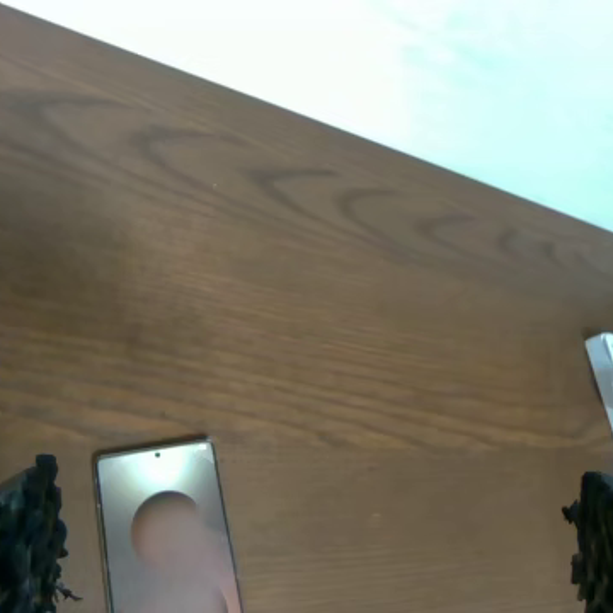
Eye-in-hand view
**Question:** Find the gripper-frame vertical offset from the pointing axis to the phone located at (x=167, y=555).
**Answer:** Down by 0.216 meters

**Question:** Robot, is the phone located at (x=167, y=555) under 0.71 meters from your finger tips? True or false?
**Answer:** True

